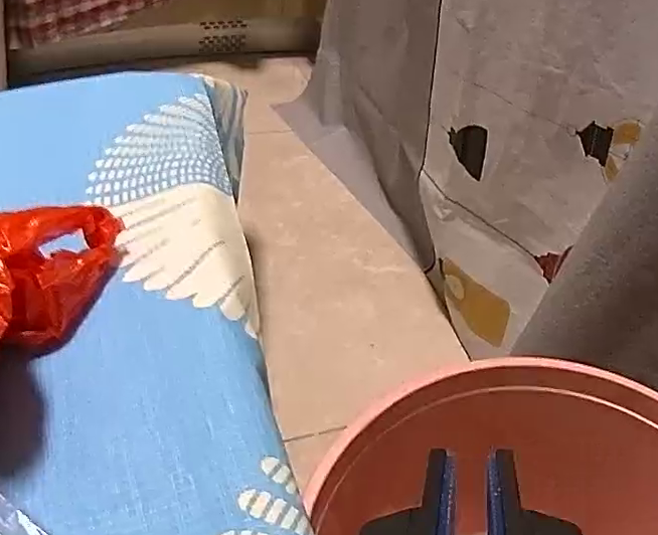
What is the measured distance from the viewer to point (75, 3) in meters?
1.012

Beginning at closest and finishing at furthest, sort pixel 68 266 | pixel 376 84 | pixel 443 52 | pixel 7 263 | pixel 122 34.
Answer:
1. pixel 7 263
2. pixel 68 266
3. pixel 443 52
4. pixel 376 84
5. pixel 122 34

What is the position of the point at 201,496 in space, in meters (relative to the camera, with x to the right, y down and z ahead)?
(-0.047, 0.078, 0.203)

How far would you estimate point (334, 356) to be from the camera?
67.9cm

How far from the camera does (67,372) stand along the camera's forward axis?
0.241 metres

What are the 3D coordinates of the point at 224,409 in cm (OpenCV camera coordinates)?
(-4.1, 5.3, 23.1)

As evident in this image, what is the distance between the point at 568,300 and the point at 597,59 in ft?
0.626

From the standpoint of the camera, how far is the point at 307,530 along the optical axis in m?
0.197

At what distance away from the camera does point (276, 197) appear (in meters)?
0.900

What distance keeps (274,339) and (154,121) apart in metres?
0.344

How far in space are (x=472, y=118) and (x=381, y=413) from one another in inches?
15.22

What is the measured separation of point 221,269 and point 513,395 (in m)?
0.164

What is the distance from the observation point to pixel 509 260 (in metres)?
0.586

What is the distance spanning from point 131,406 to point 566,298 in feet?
0.973

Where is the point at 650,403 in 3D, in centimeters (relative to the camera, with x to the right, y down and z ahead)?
(17.0, 7.3, 29.3)

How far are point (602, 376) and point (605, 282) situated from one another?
87 mm

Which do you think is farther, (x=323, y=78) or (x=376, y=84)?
(x=323, y=78)

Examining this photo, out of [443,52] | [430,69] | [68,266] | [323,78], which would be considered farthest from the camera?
[323,78]

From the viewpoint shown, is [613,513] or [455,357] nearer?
[613,513]

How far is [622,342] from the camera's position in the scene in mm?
375

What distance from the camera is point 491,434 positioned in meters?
0.324

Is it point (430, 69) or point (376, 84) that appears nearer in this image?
point (430, 69)

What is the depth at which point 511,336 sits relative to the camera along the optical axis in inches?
23.83
